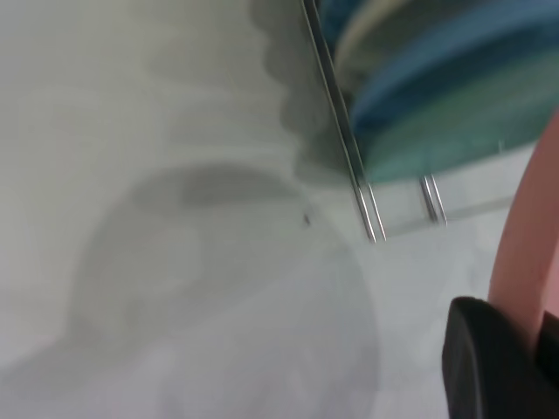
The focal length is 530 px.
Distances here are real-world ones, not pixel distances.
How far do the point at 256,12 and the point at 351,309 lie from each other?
213mm

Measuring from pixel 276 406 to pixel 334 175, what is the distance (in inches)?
6.36

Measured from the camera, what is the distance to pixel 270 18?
0.376 metres

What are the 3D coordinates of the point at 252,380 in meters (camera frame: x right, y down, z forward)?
(-0.018, 0.092, 0.299)

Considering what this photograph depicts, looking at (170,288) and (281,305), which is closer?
(170,288)

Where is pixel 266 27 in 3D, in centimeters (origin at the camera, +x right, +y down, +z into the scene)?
(-1.3, -13.0, 37.1)

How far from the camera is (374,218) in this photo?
1.308 ft

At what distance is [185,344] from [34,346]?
2.88 inches

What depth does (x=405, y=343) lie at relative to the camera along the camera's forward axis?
0.389 meters

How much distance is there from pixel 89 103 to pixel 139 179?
1.77 inches

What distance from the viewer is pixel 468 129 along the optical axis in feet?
0.951

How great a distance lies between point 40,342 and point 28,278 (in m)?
0.029

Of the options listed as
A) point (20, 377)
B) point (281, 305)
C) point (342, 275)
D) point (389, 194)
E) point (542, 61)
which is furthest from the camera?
point (389, 194)

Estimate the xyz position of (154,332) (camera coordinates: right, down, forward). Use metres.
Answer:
(-0.065, 0.058, 0.268)

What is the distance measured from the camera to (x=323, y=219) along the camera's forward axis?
36.4 cm

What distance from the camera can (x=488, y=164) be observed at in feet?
1.740

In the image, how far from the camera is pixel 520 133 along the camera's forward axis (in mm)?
319

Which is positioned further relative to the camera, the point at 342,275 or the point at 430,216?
the point at 430,216

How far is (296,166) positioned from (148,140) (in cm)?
10.7

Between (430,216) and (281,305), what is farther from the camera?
(430,216)

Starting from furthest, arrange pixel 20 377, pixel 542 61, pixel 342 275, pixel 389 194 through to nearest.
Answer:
pixel 389 194 > pixel 342 275 > pixel 542 61 > pixel 20 377

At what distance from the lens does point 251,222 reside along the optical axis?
32.3 cm

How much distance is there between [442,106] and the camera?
0.282 meters
